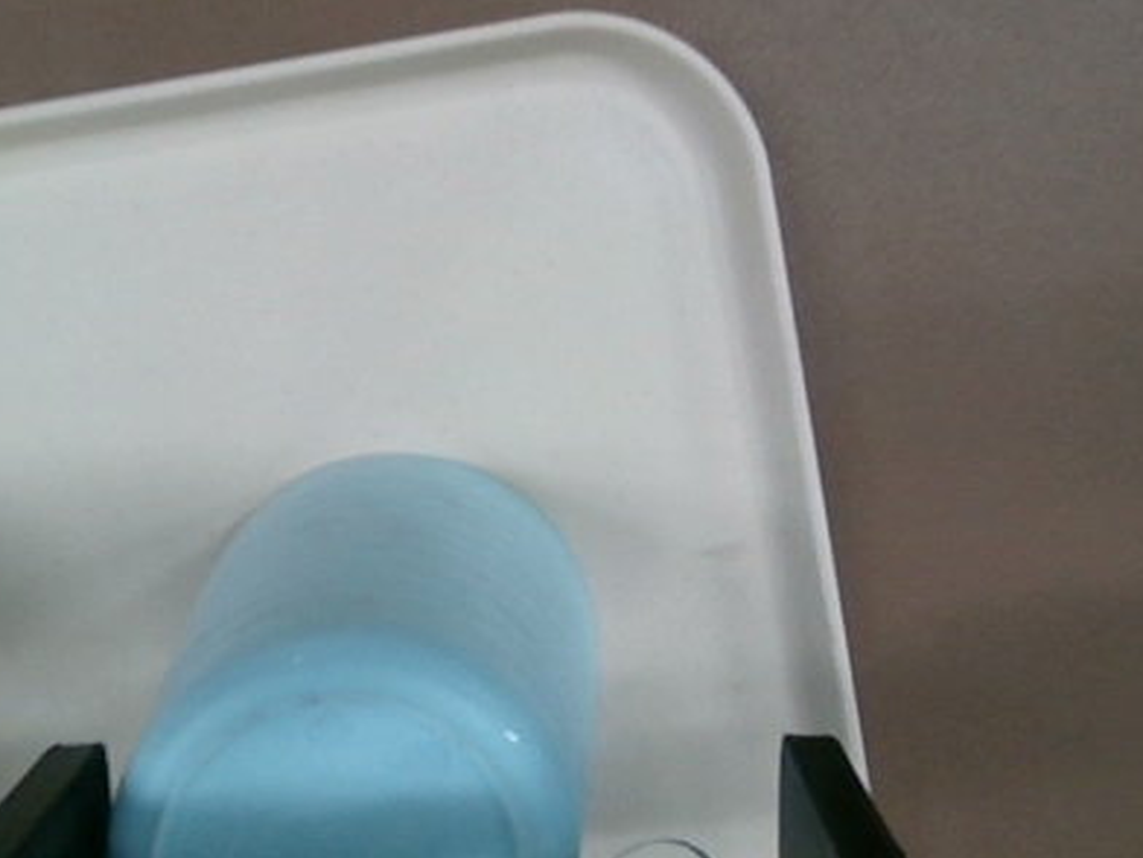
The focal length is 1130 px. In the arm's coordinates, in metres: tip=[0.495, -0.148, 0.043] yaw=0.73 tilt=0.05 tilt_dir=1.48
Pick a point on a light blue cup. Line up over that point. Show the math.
Light blue cup: pixel (348, 824)
Spot straight below the gripper: (451, 761)
Offset right in the image ≈ -0.010 m
Offset up in the image ≈ 0.009 m, after correcting for the viewing angle (in raw pixels, the point is below the landing spot)
Image right, in the arm's axes = (cos(yaw), sin(yaw)) = (cos(0.73), sin(0.73)) = (0.745, 0.667)
Image up, in the arm's axes = (-sin(yaw), cos(yaw)) = (-0.667, 0.745)
Move = offset right * image right + offset up * image up = -0.010 * (0.745, 0.667) + 0.009 * (-0.667, 0.745) = (-0.013, 0.000) m
New position = tip + move = (0.495, -0.148) + (-0.013, 0.000) = (0.482, -0.148) m
Distance to move = sqrt((-0.013)^2 + 0.000^2) = 0.013 m
Lined up already (within 0.02 m)? 0.013 < 0.02, so yes
